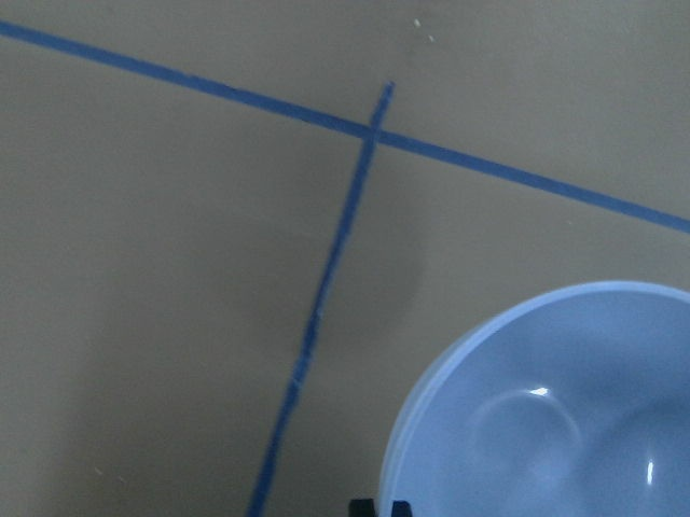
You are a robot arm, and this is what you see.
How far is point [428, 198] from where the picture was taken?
34.9 cm
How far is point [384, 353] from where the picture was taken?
34.1 cm
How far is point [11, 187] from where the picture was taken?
32.8 cm
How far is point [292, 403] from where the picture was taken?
33.3 cm
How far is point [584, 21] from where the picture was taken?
36.6 cm
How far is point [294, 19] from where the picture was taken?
34.6 cm
